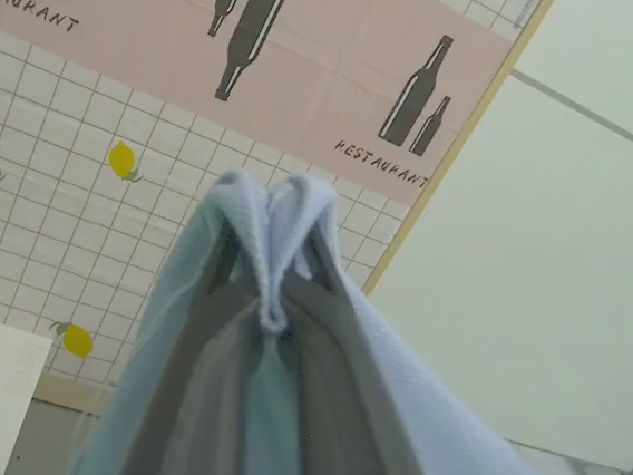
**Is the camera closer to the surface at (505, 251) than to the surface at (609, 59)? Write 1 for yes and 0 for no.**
0

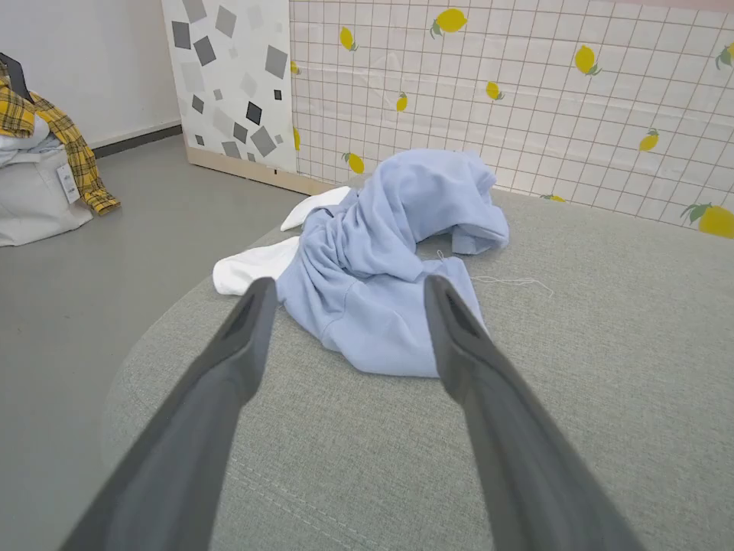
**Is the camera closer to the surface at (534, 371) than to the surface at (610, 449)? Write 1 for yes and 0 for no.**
0

